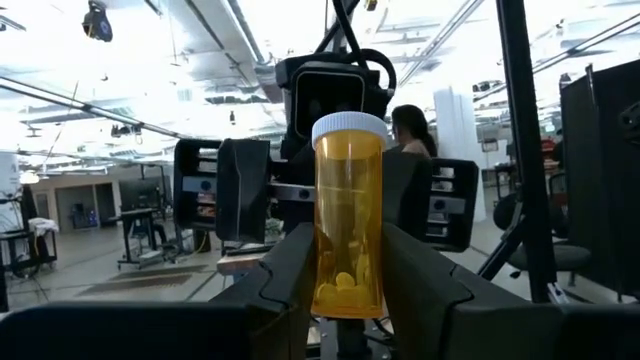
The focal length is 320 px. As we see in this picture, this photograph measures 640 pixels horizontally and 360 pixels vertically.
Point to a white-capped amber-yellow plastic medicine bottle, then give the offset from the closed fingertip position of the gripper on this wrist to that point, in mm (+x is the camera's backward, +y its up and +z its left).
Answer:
(348, 216), offset (15, 9, 2)

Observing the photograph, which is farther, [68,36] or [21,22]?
[68,36]

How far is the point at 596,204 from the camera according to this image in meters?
2.53

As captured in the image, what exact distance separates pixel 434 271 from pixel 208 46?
14.992 feet

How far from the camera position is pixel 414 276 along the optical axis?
0.246ft

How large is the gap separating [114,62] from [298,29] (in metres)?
2.29

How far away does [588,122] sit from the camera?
2.54 metres

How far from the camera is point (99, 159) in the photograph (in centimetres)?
512.3

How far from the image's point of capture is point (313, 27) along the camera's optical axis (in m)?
3.75

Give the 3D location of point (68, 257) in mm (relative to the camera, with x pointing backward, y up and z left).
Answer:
(-4995, -1168, 3955)

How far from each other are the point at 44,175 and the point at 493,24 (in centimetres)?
679.3

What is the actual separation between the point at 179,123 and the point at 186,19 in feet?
7.07

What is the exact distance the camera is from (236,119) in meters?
5.33

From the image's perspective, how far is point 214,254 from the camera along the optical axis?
5170mm

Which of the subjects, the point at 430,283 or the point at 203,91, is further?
the point at 203,91

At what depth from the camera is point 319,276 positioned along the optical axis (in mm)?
93

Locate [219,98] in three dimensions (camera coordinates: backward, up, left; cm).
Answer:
(-514.1, 133.9, 163.2)

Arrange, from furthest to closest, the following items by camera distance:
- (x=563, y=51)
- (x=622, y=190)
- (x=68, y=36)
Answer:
1. (x=563, y=51)
2. (x=68, y=36)
3. (x=622, y=190)
